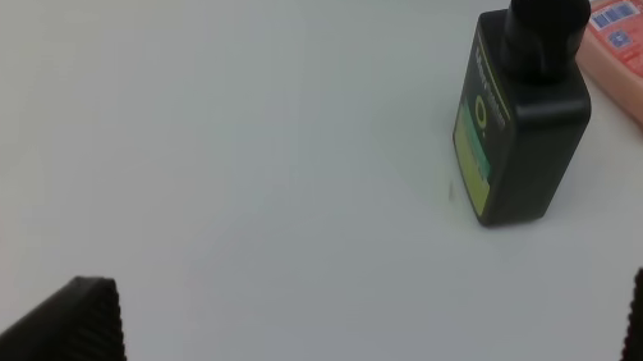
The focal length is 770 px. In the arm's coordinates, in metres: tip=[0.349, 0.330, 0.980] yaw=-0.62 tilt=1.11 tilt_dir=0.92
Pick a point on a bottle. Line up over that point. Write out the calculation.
Bottle: pixel (523, 113)
Spot straight below the gripper: below the image
Offset right in the image ≈ 0.079 m
Offset up in the image ≈ 0.152 m
Image right, in the arm's axes = (cos(yaw), sin(yaw)) = (cos(-0.62), sin(-0.62)) = (0.814, -0.581)
Image up, in the arm's axes = (-sin(yaw), cos(yaw)) = (0.581, 0.814)
Move = offset right × image right + offset up × image up = 0.079 × (0.814, -0.581) + 0.152 × (0.581, 0.814) = (0.153, 0.078) m
Goal = tip + move = (0.349, 0.330) + (0.153, 0.078) = (0.502, 0.408) m
Distance to move = √(0.153² + 0.078²) = 0.172 m
Lined up before moving (within 0.02 m)? 0.172 ≥ 0.02, so no
